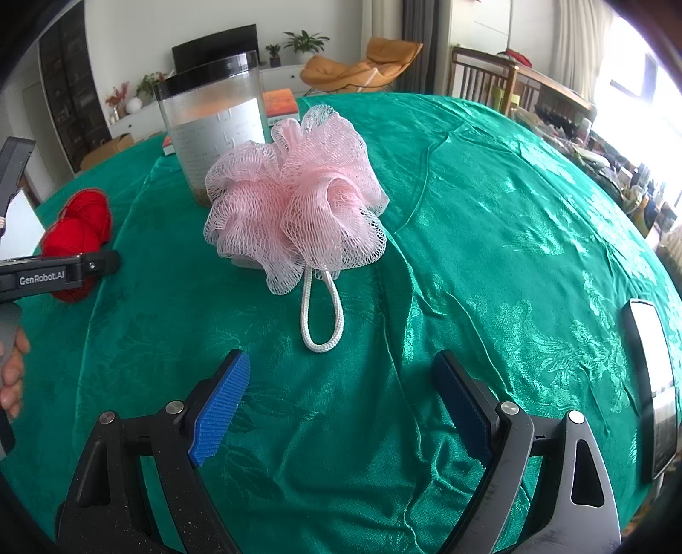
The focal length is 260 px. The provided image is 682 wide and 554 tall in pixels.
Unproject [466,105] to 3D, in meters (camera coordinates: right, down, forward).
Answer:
(0.281, -0.382, 0.424)

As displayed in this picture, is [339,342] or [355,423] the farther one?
[339,342]

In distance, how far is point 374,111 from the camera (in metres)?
0.340

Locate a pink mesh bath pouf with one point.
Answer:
(294,196)

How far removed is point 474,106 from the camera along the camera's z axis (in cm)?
42.9

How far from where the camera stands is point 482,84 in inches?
54.50

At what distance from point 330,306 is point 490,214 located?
0.152m

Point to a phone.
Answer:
(652, 384)

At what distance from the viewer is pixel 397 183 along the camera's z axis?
204 millimetres

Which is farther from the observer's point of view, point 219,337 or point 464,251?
point 464,251

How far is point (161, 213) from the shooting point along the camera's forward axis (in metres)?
0.199

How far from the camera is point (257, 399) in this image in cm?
10.6

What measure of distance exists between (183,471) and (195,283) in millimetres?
125

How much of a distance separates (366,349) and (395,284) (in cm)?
3.8

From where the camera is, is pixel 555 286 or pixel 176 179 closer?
pixel 555 286

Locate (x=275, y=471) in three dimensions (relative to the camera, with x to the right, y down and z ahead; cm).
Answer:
(-2.5, 7.8, 8.6)

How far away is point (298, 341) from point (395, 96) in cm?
51.1

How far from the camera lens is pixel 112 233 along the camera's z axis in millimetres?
190

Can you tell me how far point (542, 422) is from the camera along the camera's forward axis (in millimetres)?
58
